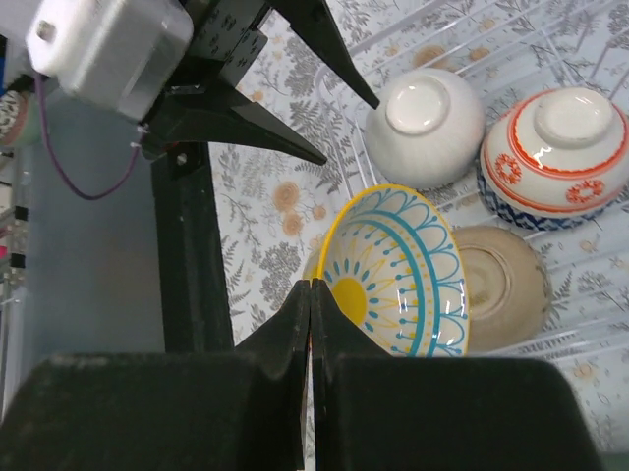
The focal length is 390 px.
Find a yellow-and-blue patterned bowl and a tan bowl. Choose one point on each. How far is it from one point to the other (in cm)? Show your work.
Yellow-and-blue patterned bowl: at (398, 276), depth ≈ 22.6 cm
Tan bowl: at (501, 285), depth ≈ 28.9 cm
Difference in the image plane ≈ 9.3 cm
Depth difference = 28.9 - 22.6 = 6.3 cm
Total distance = sqrt(difference in the image plane^2 + depth difference^2) = sqrt(9.3^2 + 6.3^2) = 11.2 cm
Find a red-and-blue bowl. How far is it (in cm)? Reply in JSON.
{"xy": [555, 147], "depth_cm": 28.3}
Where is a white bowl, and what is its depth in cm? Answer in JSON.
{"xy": [428, 122], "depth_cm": 33.2}
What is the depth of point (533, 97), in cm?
30.5
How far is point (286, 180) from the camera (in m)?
0.511
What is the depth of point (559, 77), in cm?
38.0
